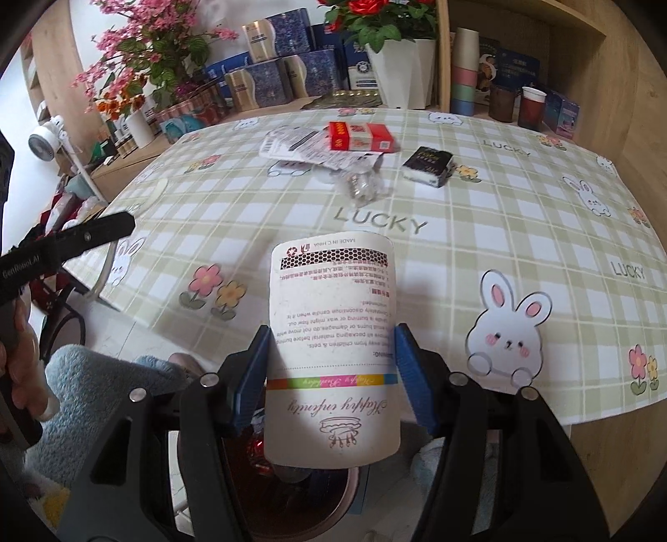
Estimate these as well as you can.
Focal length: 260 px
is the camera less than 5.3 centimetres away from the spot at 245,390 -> No
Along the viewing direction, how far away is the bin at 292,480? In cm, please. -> 30.7 centimetres
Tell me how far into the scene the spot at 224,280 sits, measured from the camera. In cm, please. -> 23.3 centimetres
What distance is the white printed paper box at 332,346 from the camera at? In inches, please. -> 3.9 inches
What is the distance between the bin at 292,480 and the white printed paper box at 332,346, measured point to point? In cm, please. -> 38.2 centimetres
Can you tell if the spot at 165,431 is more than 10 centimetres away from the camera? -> No
